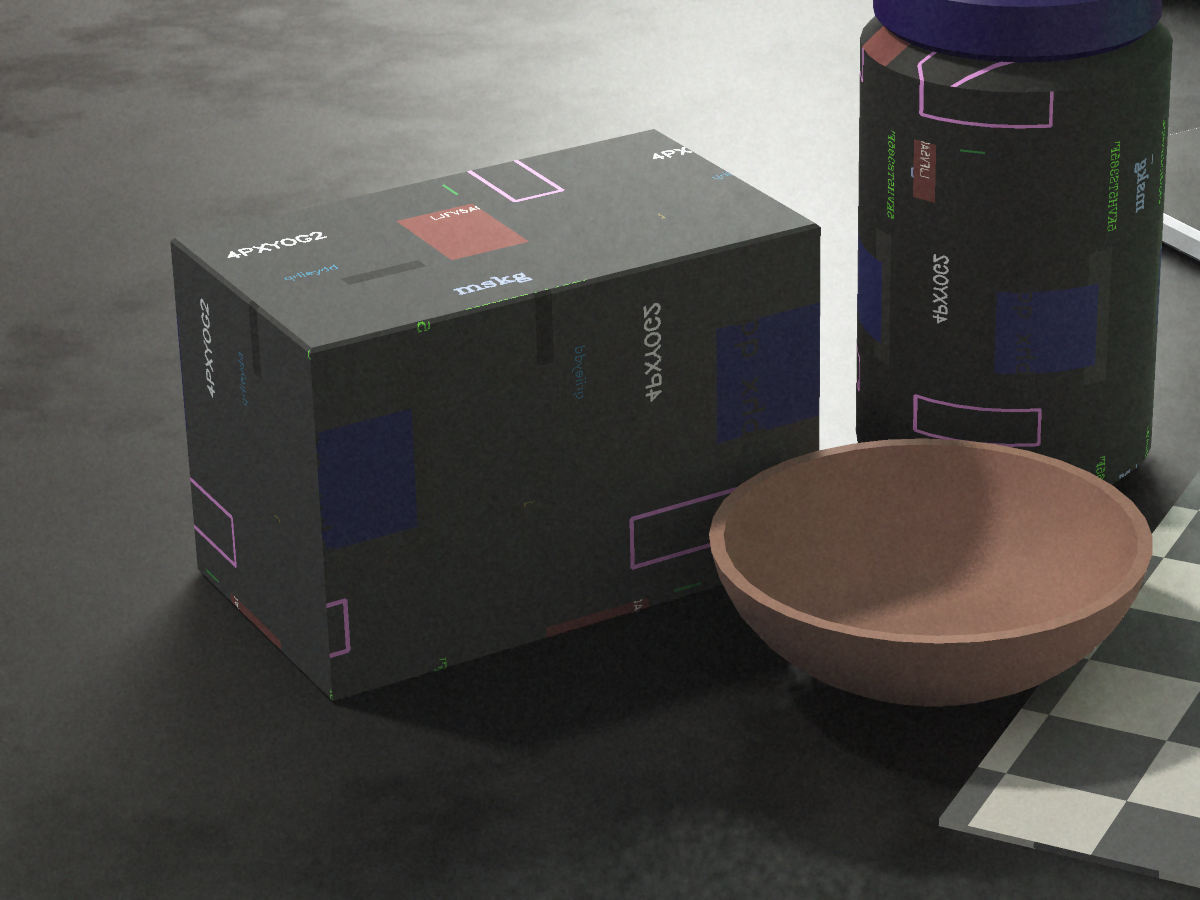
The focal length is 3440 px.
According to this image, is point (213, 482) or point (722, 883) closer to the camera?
point (722, 883)

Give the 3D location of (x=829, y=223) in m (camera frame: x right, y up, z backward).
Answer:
(0.062, 0.061, -0.933)

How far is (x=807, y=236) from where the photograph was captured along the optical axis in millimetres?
724

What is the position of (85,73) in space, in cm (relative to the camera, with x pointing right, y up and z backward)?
(-15.8, 11.5, -105.5)

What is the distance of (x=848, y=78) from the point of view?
3.397 feet

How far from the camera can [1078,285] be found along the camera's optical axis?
749mm

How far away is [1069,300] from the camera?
750 mm

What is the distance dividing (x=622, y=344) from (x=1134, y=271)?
12.4cm

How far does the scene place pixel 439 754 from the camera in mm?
688

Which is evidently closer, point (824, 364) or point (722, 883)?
point (722, 883)

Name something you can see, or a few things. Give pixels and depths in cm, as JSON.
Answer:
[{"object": "box", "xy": [489, 400], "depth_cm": 69.8}]

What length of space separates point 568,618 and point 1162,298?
0.228 meters

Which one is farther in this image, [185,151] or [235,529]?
[185,151]

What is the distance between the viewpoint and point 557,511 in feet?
2.355

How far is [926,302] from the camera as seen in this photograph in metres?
0.756

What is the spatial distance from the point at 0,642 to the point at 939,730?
201 millimetres

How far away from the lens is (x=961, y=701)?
2.241 ft

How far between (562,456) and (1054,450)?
12.1 centimetres
